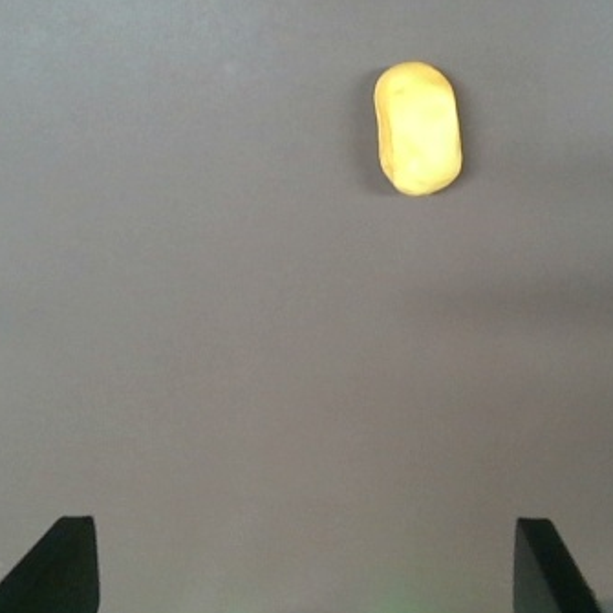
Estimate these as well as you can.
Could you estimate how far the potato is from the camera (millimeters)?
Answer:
486 mm
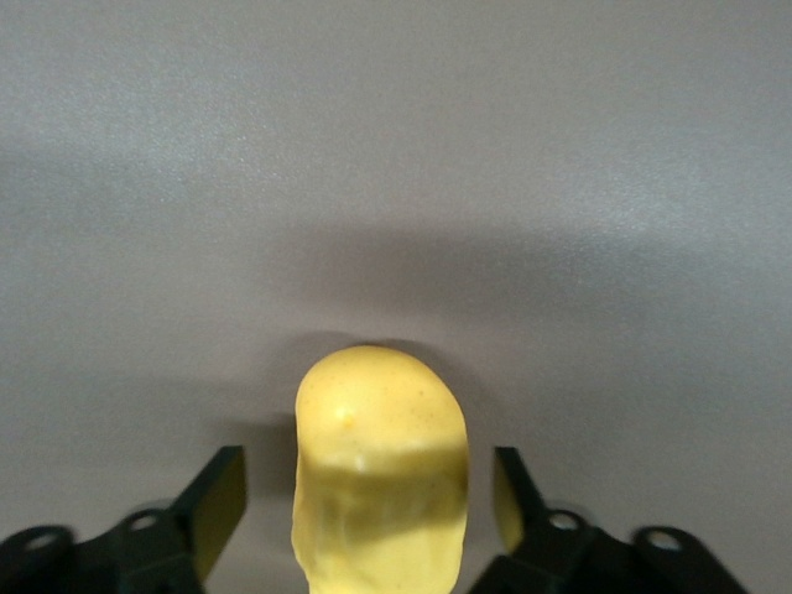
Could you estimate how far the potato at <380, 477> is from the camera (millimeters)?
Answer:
128 mm
